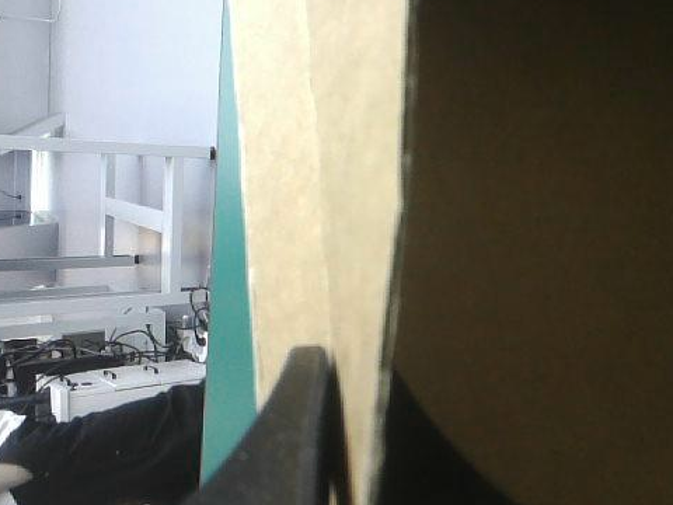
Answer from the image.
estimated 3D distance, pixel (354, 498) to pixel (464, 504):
2.1 centimetres.
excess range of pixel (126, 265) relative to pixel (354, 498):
312.4 centimetres.
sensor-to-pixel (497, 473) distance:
16.7 centimetres.
